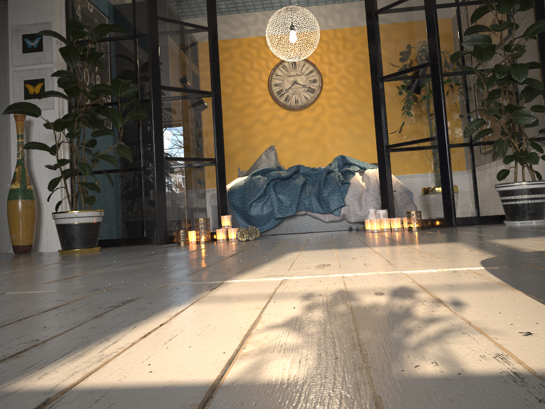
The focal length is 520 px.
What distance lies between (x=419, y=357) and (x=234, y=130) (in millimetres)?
6569

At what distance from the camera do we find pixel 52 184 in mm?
3604

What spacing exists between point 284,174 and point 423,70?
163cm

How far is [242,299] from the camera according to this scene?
1.09 m

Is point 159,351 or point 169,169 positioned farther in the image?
point 169,169

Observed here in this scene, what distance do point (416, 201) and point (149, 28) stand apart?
95.7 inches

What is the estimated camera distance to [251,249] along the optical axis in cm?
279

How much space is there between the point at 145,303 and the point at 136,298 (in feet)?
0.32

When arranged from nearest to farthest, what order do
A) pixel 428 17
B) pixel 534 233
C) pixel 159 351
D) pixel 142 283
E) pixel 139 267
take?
pixel 159 351
pixel 142 283
pixel 139 267
pixel 534 233
pixel 428 17

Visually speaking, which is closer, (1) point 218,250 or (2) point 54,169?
(1) point 218,250

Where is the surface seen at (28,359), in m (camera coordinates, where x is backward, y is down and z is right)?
(-0.71, 0.20, -0.32)

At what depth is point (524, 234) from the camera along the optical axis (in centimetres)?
254

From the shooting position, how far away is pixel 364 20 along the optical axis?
22.5ft

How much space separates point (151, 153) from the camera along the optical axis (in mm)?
4393

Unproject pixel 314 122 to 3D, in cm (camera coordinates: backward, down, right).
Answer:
(-691, -110, 56)

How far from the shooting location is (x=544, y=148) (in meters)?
4.07

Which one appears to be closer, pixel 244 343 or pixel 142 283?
pixel 244 343

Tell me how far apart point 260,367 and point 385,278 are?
740mm

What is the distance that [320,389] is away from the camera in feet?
1.68

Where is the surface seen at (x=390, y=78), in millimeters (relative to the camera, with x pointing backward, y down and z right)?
(-4087, -994, 936)

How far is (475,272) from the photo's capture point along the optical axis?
129cm

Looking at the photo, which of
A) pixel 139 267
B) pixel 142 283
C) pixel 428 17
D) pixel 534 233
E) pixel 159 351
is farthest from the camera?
pixel 428 17

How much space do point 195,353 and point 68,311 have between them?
52 centimetres
